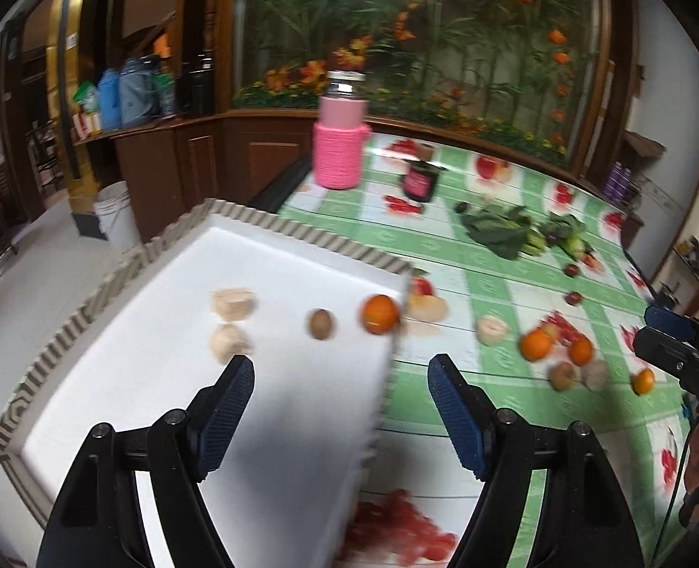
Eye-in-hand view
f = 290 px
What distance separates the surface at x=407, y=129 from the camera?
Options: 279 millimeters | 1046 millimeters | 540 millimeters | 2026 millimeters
1046 millimeters
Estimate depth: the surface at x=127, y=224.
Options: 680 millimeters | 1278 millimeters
1278 millimeters
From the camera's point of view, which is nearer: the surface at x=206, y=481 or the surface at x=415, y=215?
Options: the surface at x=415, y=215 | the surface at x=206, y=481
the surface at x=206, y=481
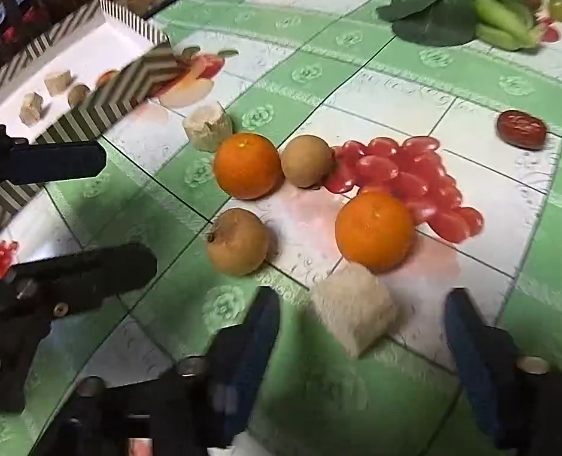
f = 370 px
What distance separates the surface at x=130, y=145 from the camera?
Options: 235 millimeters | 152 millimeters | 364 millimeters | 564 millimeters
235 millimeters
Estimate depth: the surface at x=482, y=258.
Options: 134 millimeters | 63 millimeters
134 millimeters
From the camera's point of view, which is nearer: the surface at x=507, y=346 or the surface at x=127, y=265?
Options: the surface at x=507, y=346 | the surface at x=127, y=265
the surface at x=507, y=346
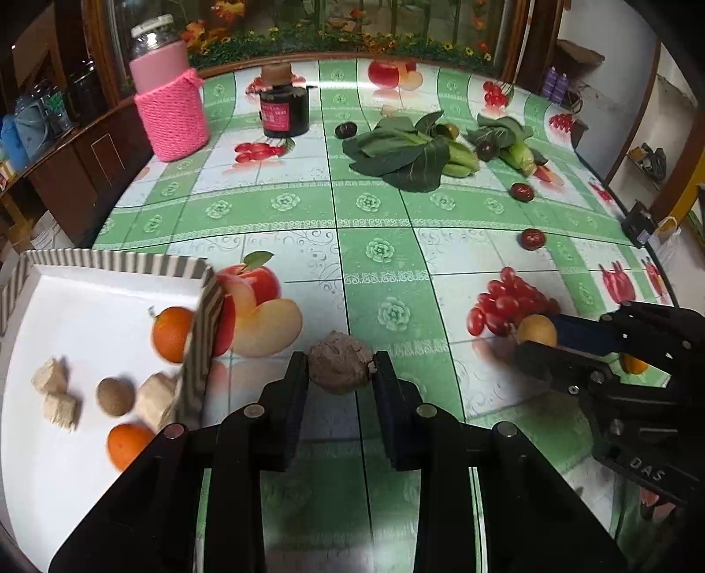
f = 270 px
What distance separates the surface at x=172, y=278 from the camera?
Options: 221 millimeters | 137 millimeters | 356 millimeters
137 millimeters
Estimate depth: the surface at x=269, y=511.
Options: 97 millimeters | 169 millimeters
97 millimeters
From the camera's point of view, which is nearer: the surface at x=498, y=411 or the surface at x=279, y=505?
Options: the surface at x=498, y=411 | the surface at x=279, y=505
the surface at x=279, y=505
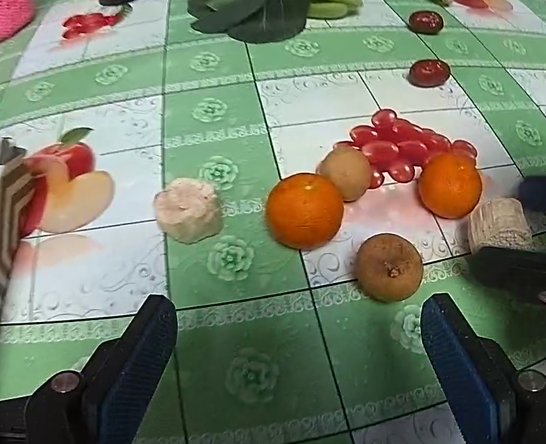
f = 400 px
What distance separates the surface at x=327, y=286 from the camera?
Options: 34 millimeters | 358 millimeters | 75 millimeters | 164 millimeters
164 millimeters
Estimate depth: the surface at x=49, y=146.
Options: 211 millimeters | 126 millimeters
211 millimeters
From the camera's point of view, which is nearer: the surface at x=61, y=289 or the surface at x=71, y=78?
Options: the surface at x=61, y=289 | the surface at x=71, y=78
the surface at x=61, y=289
